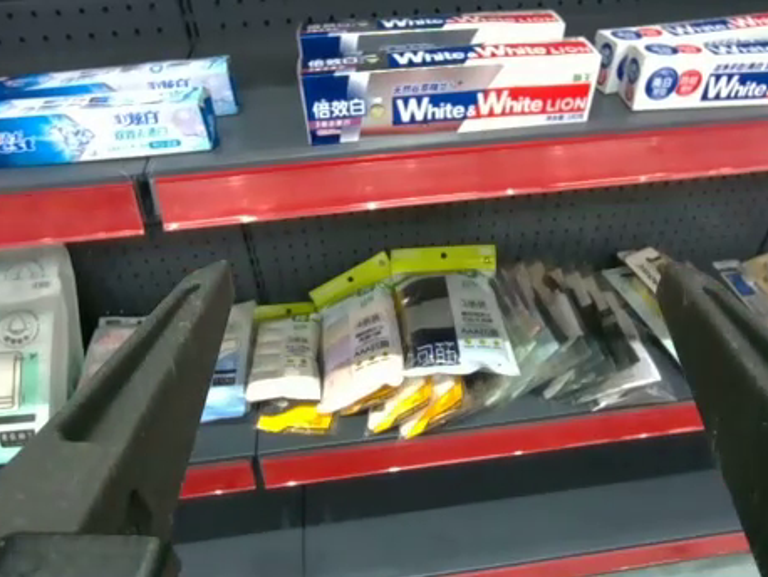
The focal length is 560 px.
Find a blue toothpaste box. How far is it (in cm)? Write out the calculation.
Position in the image: (15, 133)
Edge pixels: (69, 95), (74, 162)
Span in pixels = sqrt((74 - 69)^2 + (162 - 95)^2) = 67 px
Actual span: about 4.9 cm
Distance from the camera = focal length * actual span / span in pixels = 560 * 4.9 / 67 = 41.0 cm
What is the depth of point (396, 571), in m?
0.937
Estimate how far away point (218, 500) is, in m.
1.034
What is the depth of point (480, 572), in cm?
91.0
